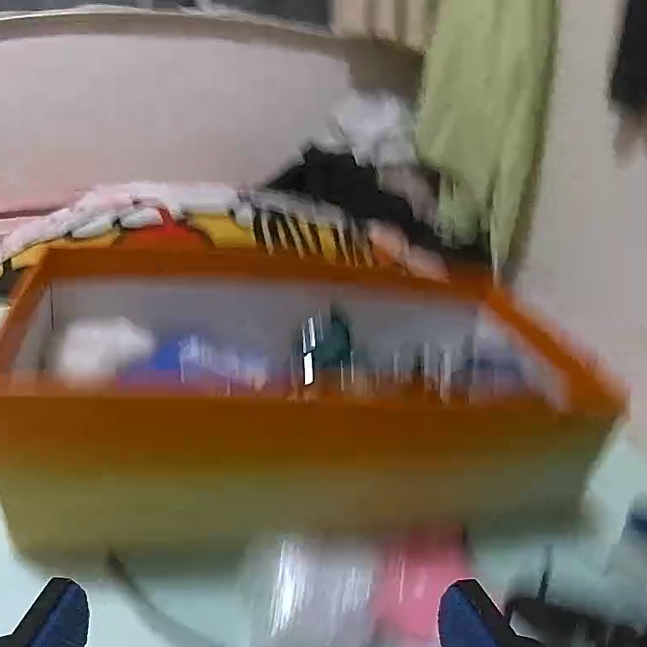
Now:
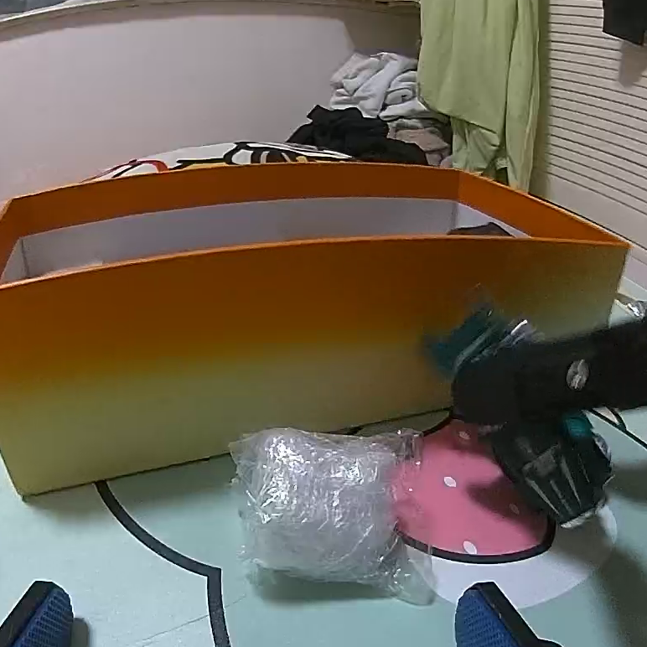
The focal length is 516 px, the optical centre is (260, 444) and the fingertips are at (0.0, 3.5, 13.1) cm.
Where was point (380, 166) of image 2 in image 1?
[387, 257]
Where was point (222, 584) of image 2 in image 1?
out of view
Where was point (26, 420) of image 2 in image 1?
[37, 494]
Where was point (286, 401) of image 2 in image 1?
[290, 508]
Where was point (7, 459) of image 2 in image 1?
[9, 513]
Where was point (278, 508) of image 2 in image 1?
[289, 617]
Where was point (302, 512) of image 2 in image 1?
[309, 621]
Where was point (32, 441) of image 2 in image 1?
[41, 510]
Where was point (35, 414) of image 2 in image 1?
[47, 490]
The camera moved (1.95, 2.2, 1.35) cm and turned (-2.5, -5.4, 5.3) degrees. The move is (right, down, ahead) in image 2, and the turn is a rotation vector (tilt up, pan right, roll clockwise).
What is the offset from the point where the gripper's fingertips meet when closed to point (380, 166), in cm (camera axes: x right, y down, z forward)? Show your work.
Same point in image 1: (387, 257)
Lens distortion: too large to triangulate
Depth by eye ≈ 24.0 cm
Right of the camera ≈ 6.4 cm
Down from the camera ≈ -14.8 cm
From the fingertips = (right, down, depth) − fingertips = (6.4, -14.8, 24.0) − (0.0, 3.5, 13.1) = (6.4, -18.3, 10.9) cm
Between the fingers? no
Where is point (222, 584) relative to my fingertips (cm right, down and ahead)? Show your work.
Same point in image 1: out of view, so can't triangulate
Depth by eye ≈ 13.5 cm
Right of the camera = (x − centre x) × depth / focal length = (222 − 260) × 13.5 / 516 = -1.0 cm
Down from the camera = (y − centre y) × depth / focal length = (584 − 444) × 13.5 / 516 = 3.7 cm
From the fingertips = (right, down, depth) − fingertips = (-1.0, 3.7, 13.5) − (0.0, 3.5, 13.1) = (-1.0, 0.2, 0.4) cm
Between the fingers? yes
